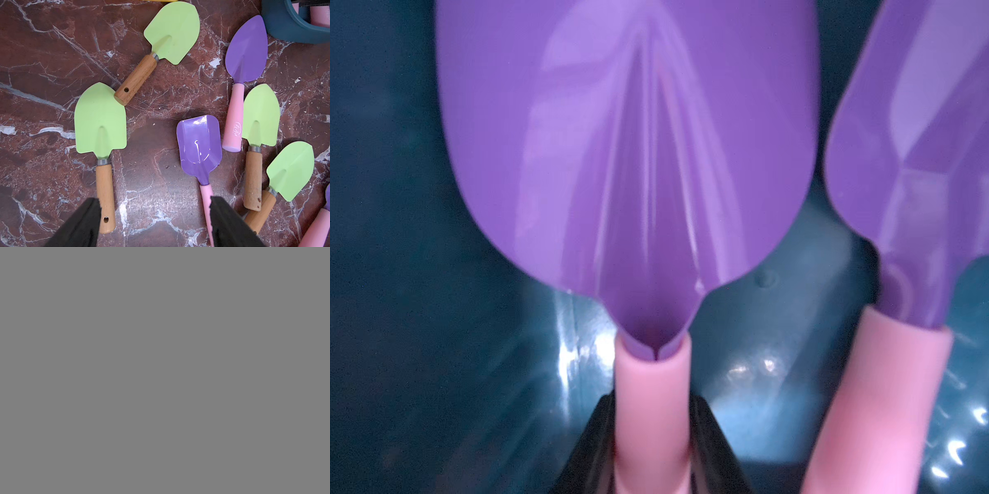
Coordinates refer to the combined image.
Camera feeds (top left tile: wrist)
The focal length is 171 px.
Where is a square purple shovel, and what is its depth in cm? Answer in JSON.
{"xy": [198, 140], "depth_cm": 26.2}
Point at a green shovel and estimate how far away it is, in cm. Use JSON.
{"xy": [100, 119], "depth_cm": 25.8}
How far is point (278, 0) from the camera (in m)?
0.256
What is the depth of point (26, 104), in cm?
24.9
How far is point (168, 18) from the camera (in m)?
0.275
